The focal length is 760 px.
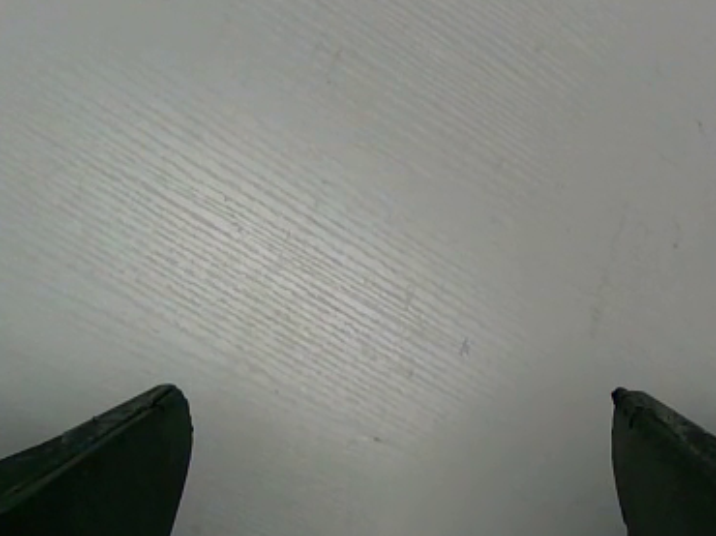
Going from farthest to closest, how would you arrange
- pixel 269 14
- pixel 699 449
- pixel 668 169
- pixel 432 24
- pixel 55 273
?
pixel 668 169 > pixel 432 24 > pixel 269 14 > pixel 55 273 > pixel 699 449

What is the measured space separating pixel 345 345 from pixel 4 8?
163 millimetres

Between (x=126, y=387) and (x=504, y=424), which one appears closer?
(x=126, y=387)

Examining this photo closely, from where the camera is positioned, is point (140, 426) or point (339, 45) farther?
point (339, 45)

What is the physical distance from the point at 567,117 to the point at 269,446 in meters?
0.189

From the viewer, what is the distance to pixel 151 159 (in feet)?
0.911

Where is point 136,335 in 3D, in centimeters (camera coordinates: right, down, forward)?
(-7.7, 2.4, 27.1)

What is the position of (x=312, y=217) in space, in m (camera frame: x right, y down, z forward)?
(-0.017, -0.019, 0.294)

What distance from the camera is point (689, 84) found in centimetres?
35.6

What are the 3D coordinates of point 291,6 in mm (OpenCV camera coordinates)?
(-25, -99, 298)

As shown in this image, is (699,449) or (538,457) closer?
(699,449)

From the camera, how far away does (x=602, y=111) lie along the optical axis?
33.9 cm

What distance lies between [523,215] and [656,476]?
0.217 m

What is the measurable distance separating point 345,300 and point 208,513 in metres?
0.093

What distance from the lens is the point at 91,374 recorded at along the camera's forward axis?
265 millimetres

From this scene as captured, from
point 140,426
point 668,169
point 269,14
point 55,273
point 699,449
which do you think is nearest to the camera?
point 699,449

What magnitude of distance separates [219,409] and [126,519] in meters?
0.158

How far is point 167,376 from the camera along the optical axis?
0.273 metres

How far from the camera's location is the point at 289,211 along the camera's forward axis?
0.954 feet

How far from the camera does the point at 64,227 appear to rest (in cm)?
26.7

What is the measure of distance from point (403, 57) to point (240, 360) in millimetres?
137

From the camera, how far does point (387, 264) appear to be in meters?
0.301

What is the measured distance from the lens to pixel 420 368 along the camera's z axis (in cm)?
30.2
